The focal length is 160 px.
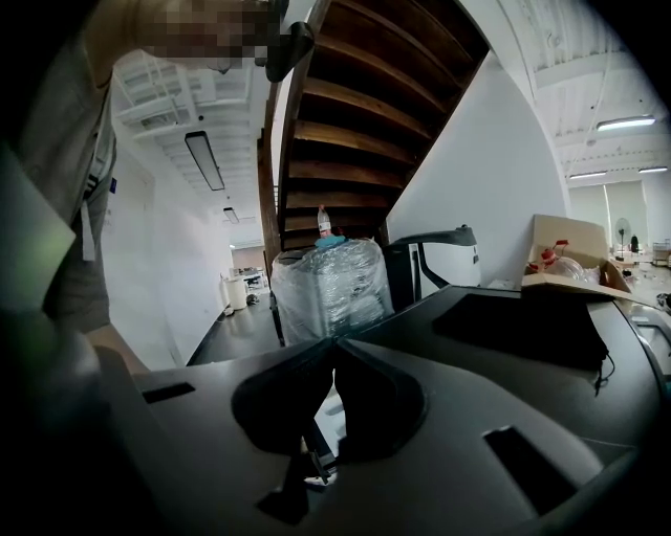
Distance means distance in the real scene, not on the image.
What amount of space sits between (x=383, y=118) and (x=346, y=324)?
130.4 centimetres

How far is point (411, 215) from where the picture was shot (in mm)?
1568

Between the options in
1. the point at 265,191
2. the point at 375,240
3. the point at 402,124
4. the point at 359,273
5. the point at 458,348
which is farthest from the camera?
the point at 375,240

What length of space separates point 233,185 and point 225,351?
282.2 cm

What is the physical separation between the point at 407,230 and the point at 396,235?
167mm

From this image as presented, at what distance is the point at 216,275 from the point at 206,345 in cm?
207.6

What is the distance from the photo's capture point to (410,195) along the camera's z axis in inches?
59.29

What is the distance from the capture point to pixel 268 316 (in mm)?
2933

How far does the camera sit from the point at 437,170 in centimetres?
116.9

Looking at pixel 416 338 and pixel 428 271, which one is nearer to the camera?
pixel 416 338

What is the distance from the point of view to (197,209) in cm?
254.3

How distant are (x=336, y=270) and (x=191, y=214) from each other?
326.0 cm

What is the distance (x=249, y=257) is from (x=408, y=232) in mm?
5878

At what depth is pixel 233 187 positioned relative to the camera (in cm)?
264.0

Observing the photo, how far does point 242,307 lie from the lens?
370.5 centimetres

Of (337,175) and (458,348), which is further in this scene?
(337,175)

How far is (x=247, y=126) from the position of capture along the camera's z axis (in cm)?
130.3

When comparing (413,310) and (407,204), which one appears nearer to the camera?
(413,310)

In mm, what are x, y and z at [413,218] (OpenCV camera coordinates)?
(828, -483, 1558)

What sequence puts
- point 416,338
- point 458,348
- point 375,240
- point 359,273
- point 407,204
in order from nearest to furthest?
point 458,348, point 416,338, point 359,273, point 407,204, point 375,240

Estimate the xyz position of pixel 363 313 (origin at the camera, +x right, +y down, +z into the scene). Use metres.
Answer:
(0.124, 0.226, 0.689)

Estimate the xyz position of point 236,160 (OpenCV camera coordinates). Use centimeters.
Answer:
(-145.8, -151.4, 186.7)

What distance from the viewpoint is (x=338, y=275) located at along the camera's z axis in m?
0.65
